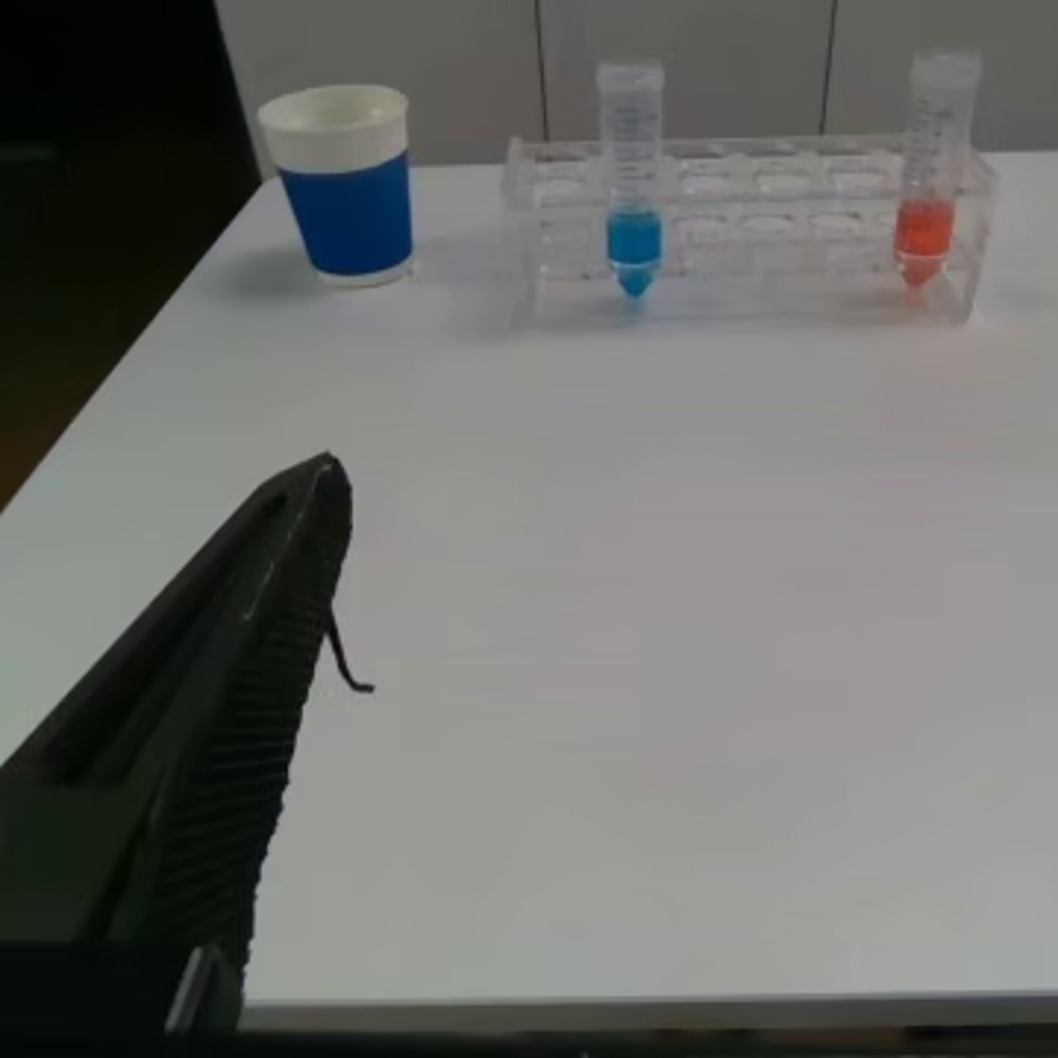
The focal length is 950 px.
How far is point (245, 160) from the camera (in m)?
2.799
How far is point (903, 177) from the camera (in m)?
0.464
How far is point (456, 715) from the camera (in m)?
0.308
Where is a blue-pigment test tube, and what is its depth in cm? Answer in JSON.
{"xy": [630, 77], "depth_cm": 43.9}
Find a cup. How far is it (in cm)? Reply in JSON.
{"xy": [351, 186], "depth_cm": 49.7}
